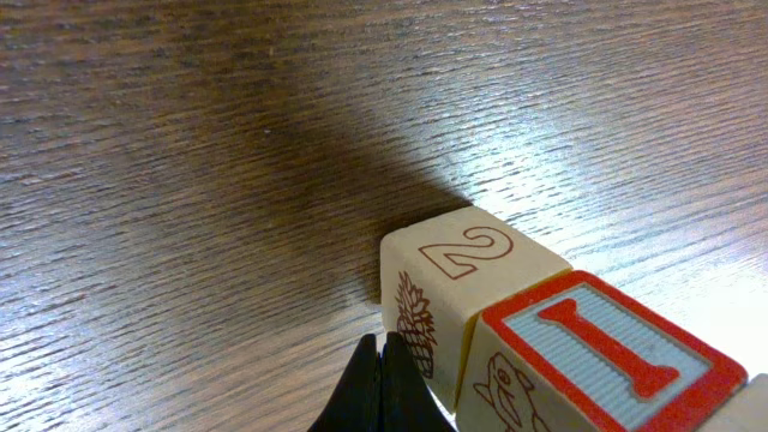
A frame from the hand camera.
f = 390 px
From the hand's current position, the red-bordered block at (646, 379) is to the right.
